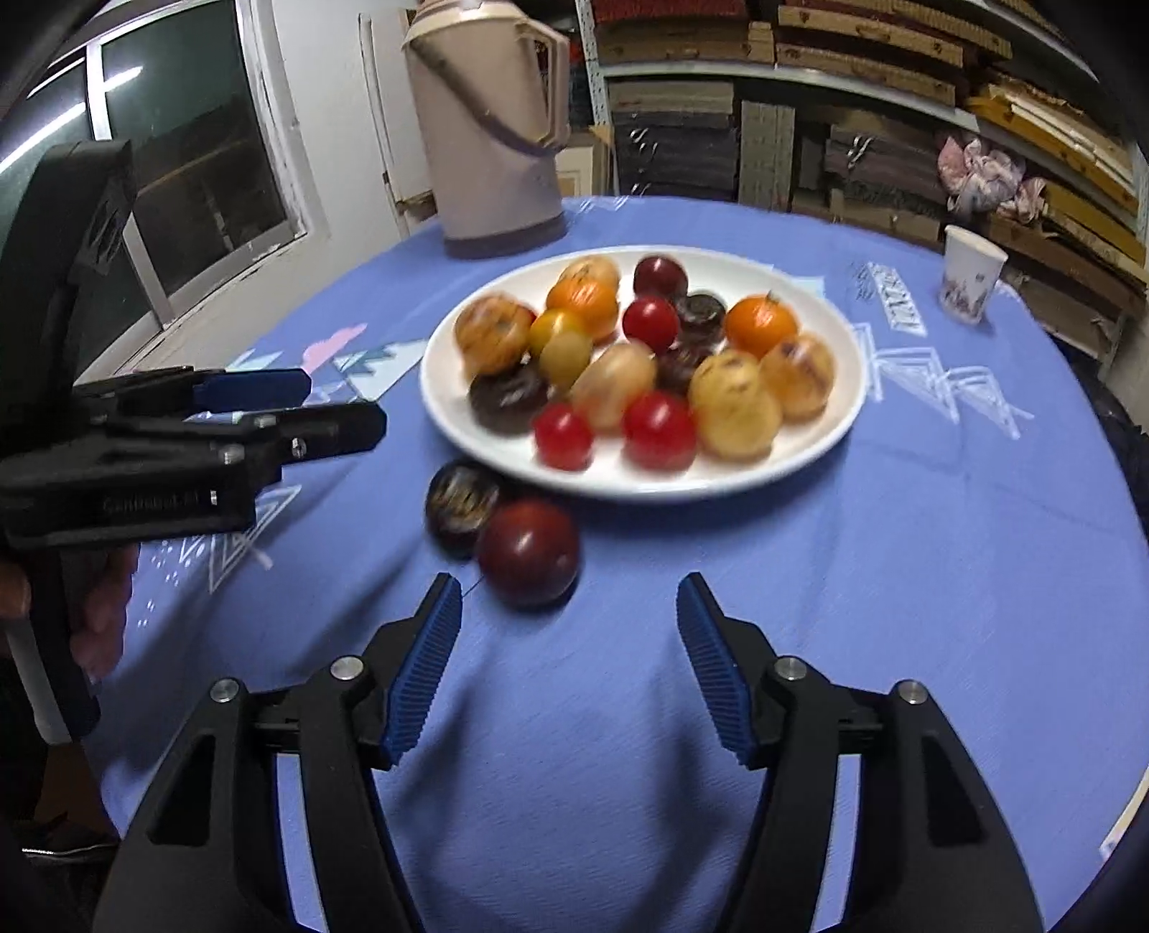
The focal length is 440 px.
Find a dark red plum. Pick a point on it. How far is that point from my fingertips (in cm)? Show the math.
Where the fingertips would meet: at (571, 594), depth ≈ 12.9 cm
Dark red plum: at (528, 553), depth ≈ 14.9 cm
Forward = object depth - fingertip depth = 14.9 - 12.9 = 2.0 cm
Right of the fingertips ≈ -1.4 cm
Down from the fingertips ≈ -0.9 cm
Straight-line distance = sqrt(forward^2 + right^2 + down^2) = sqrt(2.0^2 + (-1.4)^2 + (-0.9)^2) = 2.6 cm
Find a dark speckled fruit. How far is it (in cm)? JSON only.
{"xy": [460, 507], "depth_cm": 18.5}
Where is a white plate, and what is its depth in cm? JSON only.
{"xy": [848, 402], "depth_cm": 17.9}
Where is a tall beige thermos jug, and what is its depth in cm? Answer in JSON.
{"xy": [496, 130], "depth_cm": 34.4}
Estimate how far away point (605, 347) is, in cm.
27.7
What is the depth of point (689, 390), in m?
0.208
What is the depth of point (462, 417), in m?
0.225
